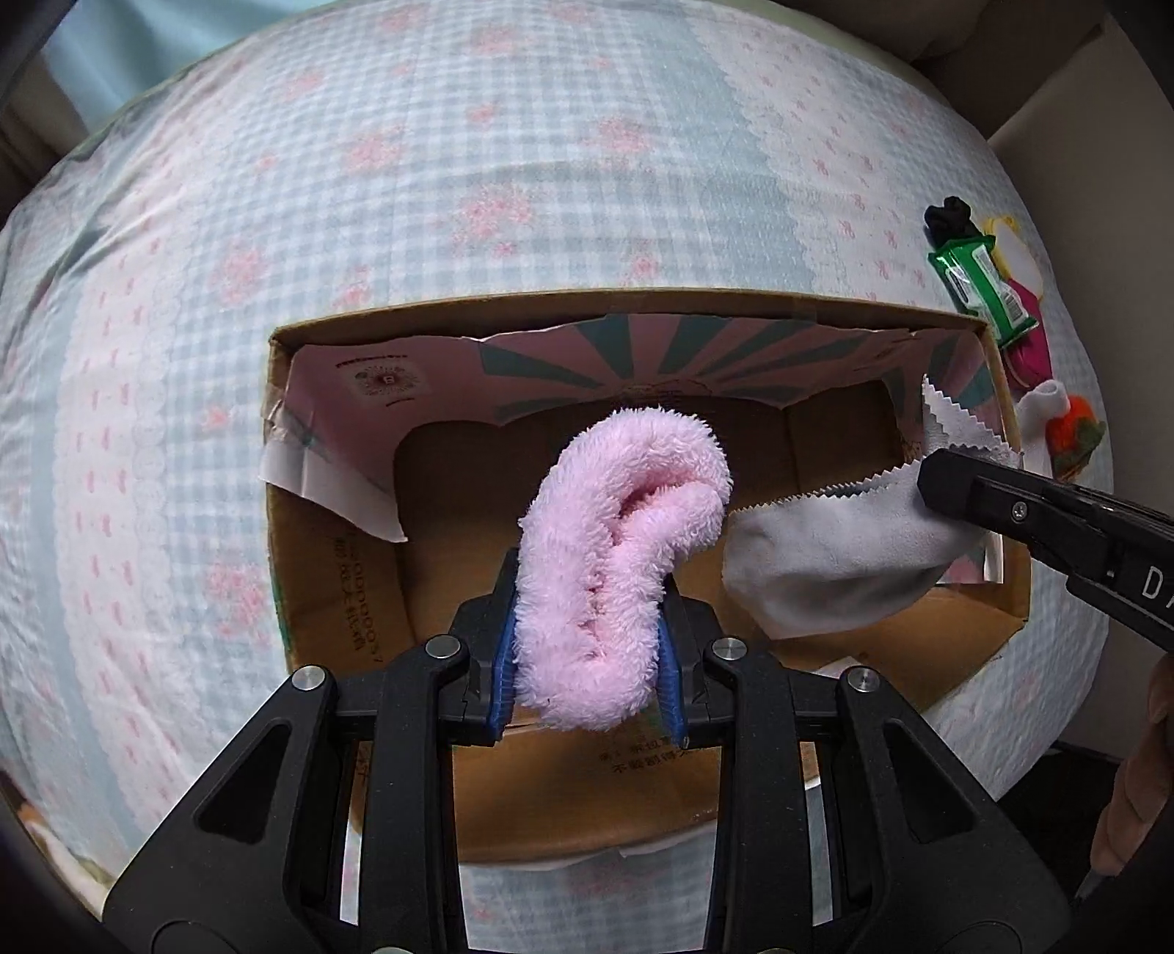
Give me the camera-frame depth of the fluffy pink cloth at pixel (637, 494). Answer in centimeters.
10.0cm
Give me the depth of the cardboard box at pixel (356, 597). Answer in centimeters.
14.2cm
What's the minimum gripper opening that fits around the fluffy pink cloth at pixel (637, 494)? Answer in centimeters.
3.2cm
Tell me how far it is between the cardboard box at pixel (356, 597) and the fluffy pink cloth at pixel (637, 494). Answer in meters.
0.112m
